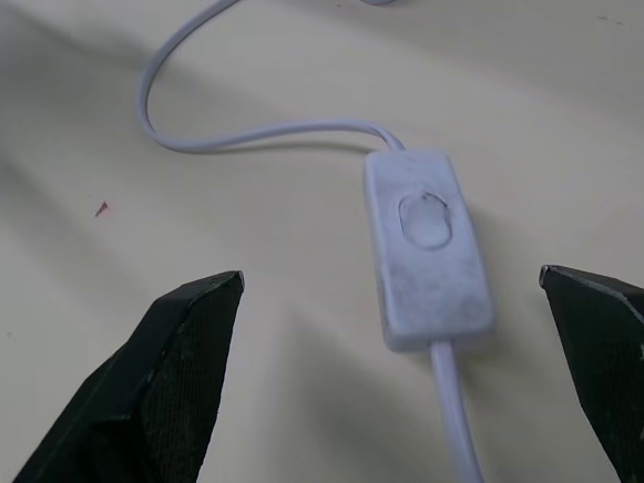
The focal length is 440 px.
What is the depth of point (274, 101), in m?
0.194
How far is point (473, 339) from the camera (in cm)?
10.1
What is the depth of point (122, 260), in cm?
16.2
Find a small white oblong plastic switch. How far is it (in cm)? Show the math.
Position in the image: (435, 293)
Endpoints: (375, 254), (476, 240)
Apparent size = √((476 - 375)² + (254 - 240)²) = 102 px
True size ≈ 2.5 cm
Depth = focal length · true size / apparent size = 440 · 2.5 / 102 = 10.8 cm
